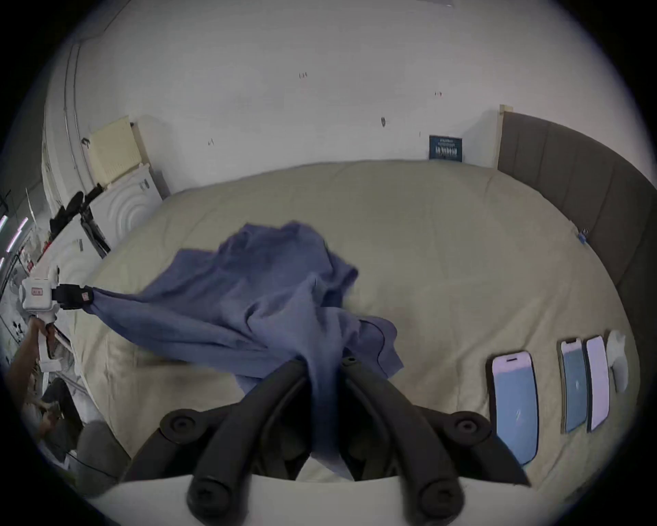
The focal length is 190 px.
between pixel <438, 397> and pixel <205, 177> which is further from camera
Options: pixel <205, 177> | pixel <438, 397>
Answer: pixel <205, 177>
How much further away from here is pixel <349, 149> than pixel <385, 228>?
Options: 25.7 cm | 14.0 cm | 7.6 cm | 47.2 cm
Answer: 47.2 cm
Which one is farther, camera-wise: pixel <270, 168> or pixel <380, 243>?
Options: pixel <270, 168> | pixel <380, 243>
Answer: pixel <270, 168>
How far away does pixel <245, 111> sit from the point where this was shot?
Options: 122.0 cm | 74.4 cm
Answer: 74.4 cm
